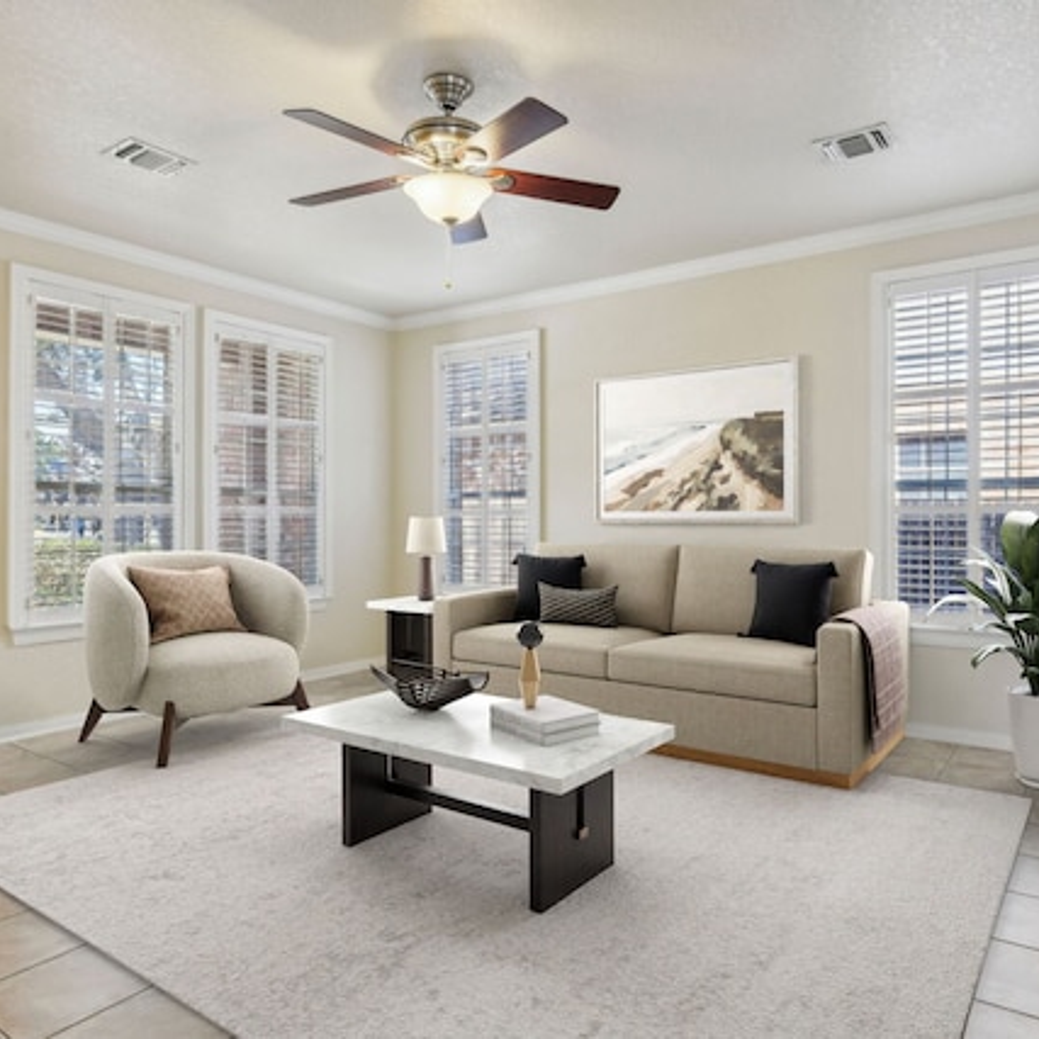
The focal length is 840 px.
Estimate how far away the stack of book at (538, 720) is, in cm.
262.3
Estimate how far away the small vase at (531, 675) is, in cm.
274.3
